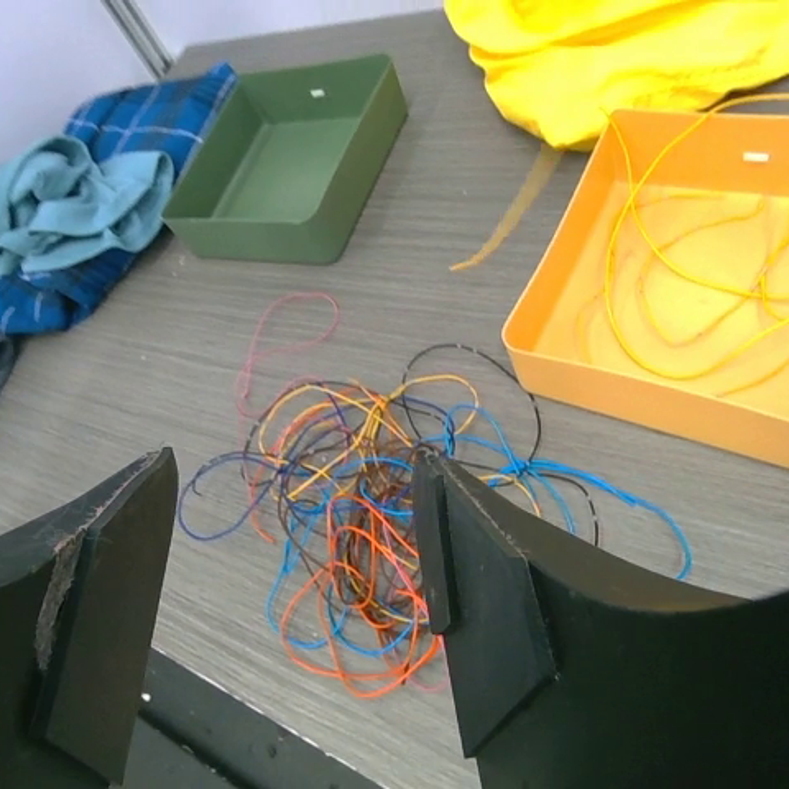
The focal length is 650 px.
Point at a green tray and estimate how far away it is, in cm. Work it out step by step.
Location: (276, 184)
Endpoints: (241, 257), (333, 63)
Size in the image = sqrt((333 - 241)^2 + (257 - 63)^2) = 215 px
True size ≈ 21.3 cm
Distance from the camera = focal length * true size / size in the image = 650 * 21.3 / 215 = 64.4 cm
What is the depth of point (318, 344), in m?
0.537
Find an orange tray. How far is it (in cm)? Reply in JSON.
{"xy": [740, 189], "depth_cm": 43.7}
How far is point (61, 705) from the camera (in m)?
0.083
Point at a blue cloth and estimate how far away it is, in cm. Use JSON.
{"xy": [50, 209], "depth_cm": 65.9}
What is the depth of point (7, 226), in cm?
67.8
